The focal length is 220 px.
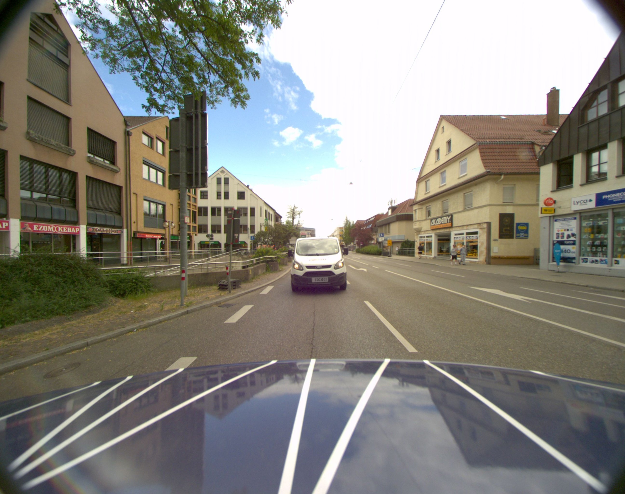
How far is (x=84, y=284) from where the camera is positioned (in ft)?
18.4

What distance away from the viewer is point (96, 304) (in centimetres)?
537

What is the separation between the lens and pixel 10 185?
11.1 m

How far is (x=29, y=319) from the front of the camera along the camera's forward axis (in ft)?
13.9

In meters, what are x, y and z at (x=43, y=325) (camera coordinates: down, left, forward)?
(1.48, 5.28, 4.28)

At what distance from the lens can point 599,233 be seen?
11209 mm

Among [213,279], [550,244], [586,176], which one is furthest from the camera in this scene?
[550,244]

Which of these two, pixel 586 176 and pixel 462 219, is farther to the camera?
pixel 462 219

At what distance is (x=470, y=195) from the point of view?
64.4 ft

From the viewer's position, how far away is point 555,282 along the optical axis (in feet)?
32.2

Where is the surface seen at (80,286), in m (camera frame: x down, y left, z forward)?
(0.92, 5.83, 5.50)

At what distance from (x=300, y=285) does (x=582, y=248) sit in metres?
15.1

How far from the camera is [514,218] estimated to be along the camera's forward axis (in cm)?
1704

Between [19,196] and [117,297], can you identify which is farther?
[19,196]

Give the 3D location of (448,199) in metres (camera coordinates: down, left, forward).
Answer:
(-5.15, -13.84, 22.61)

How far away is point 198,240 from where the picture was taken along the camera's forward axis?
4217 centimetres

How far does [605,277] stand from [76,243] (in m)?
29.6

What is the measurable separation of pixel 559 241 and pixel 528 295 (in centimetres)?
886

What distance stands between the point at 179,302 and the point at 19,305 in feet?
9.59

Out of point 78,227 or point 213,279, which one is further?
point 78,227

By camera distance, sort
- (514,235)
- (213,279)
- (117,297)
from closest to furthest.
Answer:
(117,297), (213,279), (514,235)

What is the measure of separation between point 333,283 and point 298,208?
192 feet

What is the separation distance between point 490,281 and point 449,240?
55.0ft
